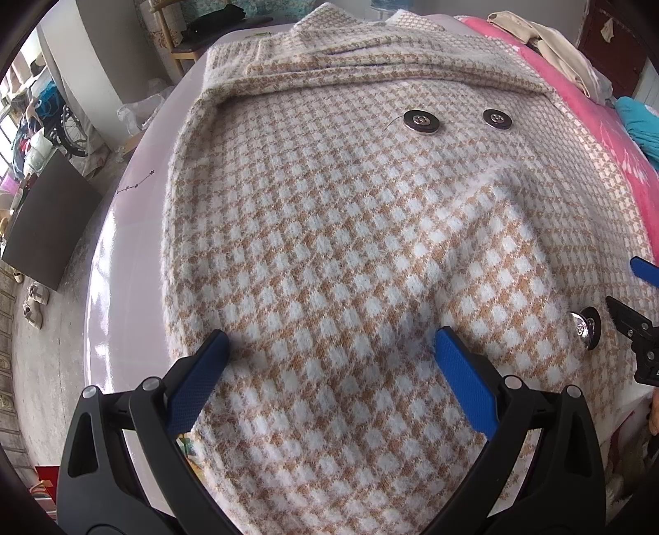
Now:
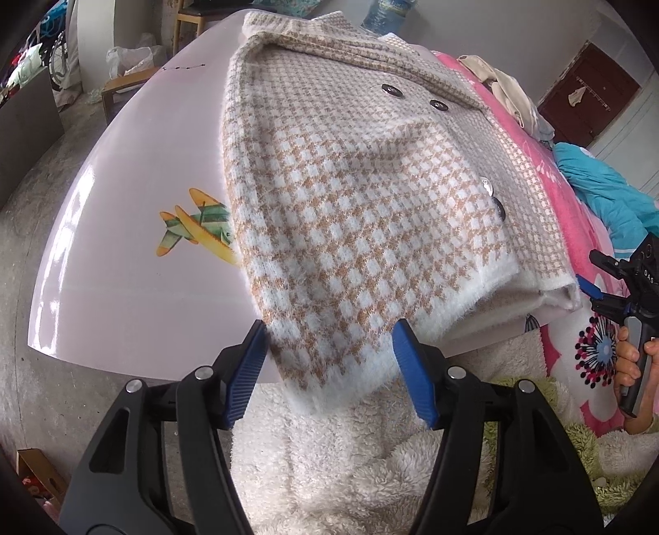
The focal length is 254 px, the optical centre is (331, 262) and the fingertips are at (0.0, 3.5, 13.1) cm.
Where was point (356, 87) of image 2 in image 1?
[362, 139]
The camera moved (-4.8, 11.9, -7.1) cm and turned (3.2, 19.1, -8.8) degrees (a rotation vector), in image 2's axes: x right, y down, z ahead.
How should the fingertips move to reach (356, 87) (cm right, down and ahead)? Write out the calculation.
Same point in image 1: (362, 139)
Lens distortion: too large to triangulate
Depth by eye: about 23.2 cm
Right of the camera: about 2.8 cm
Down from the camera: about -19.4 cm
Offset = (right, down, depth) - fingertips = (2.8, -19.4, 23.2) - (0.0, 3.5, 13.1) = (2.8, -22.9, 10.1) cm
Between the fingers? no
